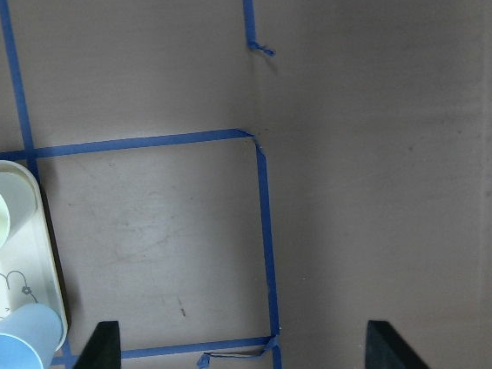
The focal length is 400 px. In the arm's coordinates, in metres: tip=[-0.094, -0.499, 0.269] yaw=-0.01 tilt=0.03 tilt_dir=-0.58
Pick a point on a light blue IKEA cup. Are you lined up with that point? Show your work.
Light blue IKEA cup: pixel (13, 352)
Spot straight below the gripper: (222, 204)
Error right in the picture ≈ -0.227 m
Error up in the picture ≈ -0.155 m
Picture right, in the arm's axes = (cos(yaw), sin(yaw)) = (cos(-0.01), sin(-0.01)) = (1.000, -0.010)
Picture up, in the arm's axes = (-sin(yaw), cos(yaw)) = (0.010, 1.000)
Move = error right · picture right + error up · picture up = -0.227 · (1.000, -0.010) + (-0.155) · (0.010, 1.000) = (-0.229, -0.153) m
Goal = tip + move = (-0.094, -0.499) + (-0.229, -0.153) = (-0.323, -0.652) m
Distance to move = √((-0.229)² + (-0.153)²) = 0.275 m
Lined up (within 0.02 m)? 0.275 ≥ 0.02, so no
